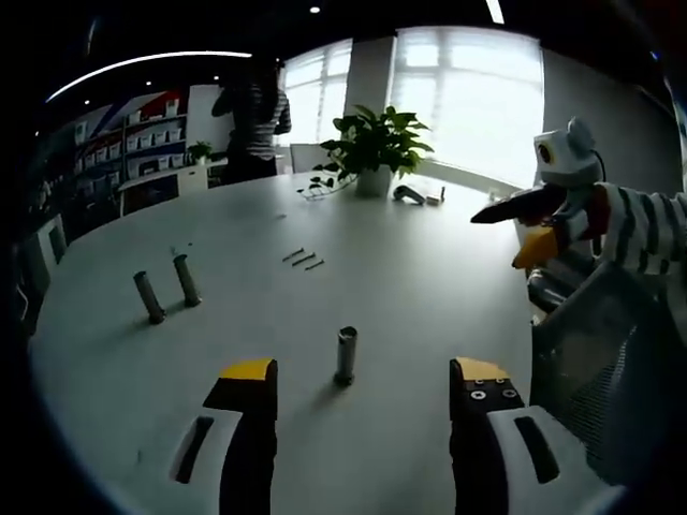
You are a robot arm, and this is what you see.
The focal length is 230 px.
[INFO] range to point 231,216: 52.6 centimeters
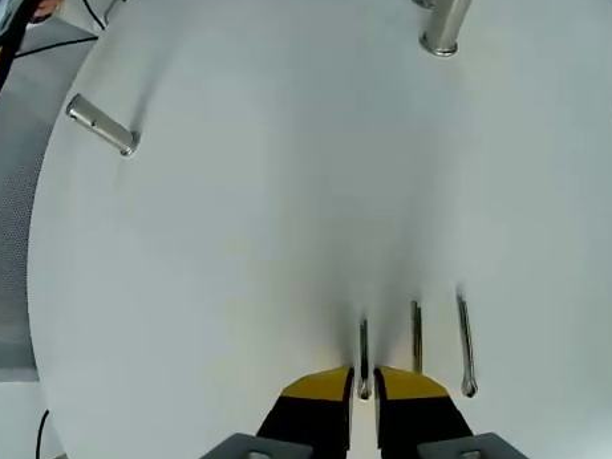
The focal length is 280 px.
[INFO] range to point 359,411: 11.4 centimeters
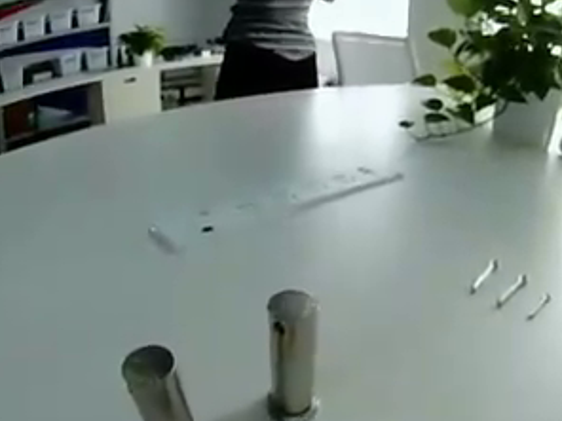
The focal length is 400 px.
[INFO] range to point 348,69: 151.1 centimeters
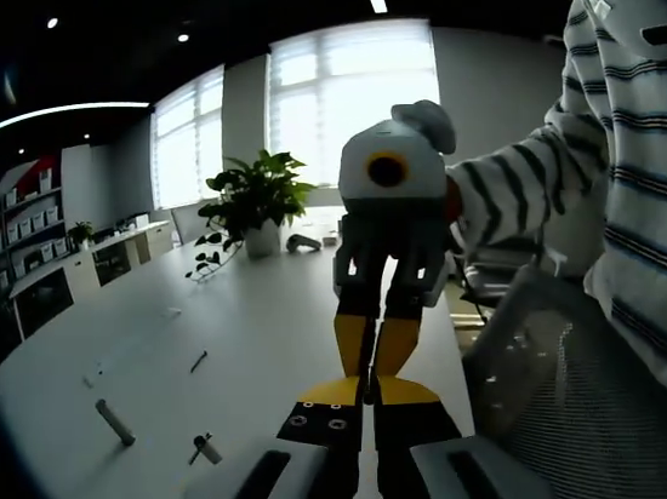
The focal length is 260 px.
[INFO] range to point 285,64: 226.3 centimeters
